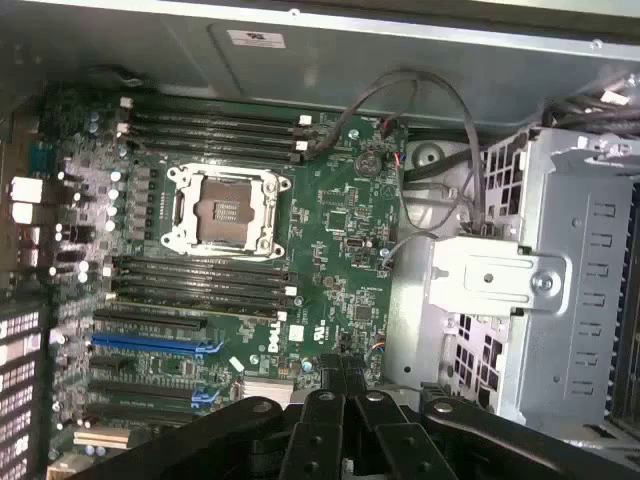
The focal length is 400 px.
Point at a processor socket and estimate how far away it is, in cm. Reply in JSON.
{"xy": [225, 205], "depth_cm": 32.7}
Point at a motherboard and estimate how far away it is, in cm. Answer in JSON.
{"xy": [214, 260], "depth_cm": 33.1}
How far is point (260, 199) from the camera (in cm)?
32.6
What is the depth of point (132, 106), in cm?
32.8
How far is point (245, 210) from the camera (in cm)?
32.7
